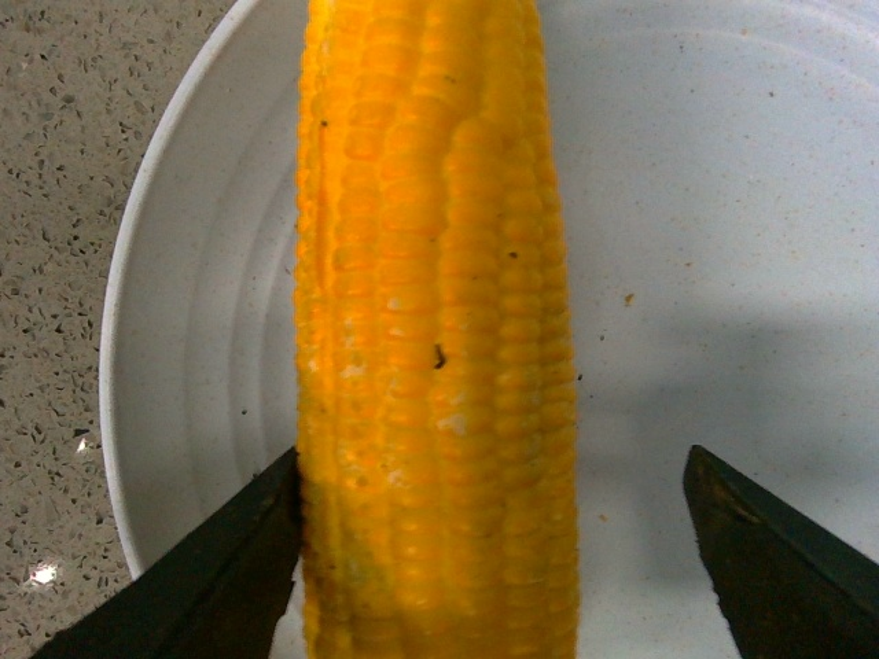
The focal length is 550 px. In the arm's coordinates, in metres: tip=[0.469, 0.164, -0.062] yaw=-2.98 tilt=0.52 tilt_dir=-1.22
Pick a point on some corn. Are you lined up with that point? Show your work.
Corn: at (433, 343)
Going straight down, the gripper lands at: (482, 458)
Gap right in the image ≈ -0.006 m
Gap up in the image ≈ 0.022 m
Image right, in the arm's axes = (cos(yaw), sin(yaw)) = (cos(-2.98), sin(-2.98)) = (-0.987, -0.161)
Image up, in the arm's axes = (-sin(yaw), cos(yaw)) = (0.161, -0.987)
Move = gap right · image right + gap up · image up = -0.006 · (-0.987, -0.161) + 0.022 · (0.161, -0.987) = (0.009, -0.021) m
Target = tip + move = (0.469, 0.164) + (0.009, -0.021) = (0.478, 0.143) m
Distance to move = √(0.009² + (-0.021)²) = 0.023 m
Lined up (within 0.02 m)? 0.023 ≥ 0.02, so no
